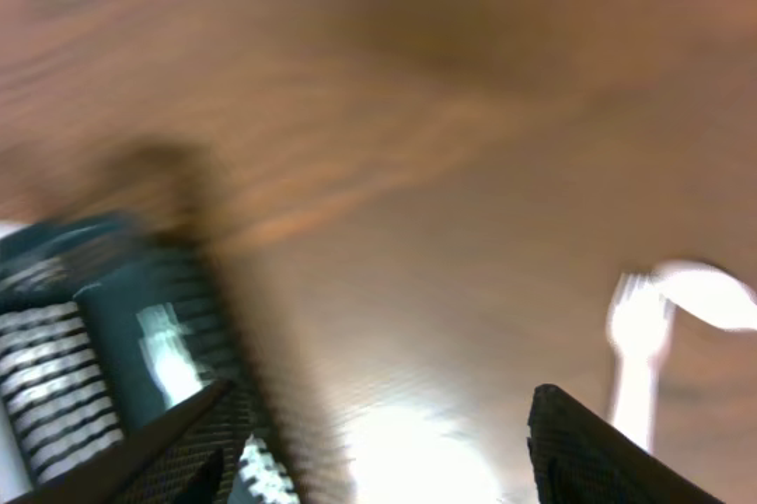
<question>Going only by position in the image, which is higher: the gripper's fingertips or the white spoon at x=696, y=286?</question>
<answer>In the image, the white spoon at x=696, y=286 appears higher than the gripper's fingertips.</answer>
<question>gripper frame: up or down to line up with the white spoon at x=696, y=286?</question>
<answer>Shift down.</answer>
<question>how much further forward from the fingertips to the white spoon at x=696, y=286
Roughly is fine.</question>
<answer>19 centimeters ahead.</answer>
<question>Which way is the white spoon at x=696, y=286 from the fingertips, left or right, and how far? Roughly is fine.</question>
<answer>About 20 centimeters right, I think.</answer>
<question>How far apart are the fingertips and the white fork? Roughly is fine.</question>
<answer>The fingertips are 27 centimeters from the white fork.</answer>
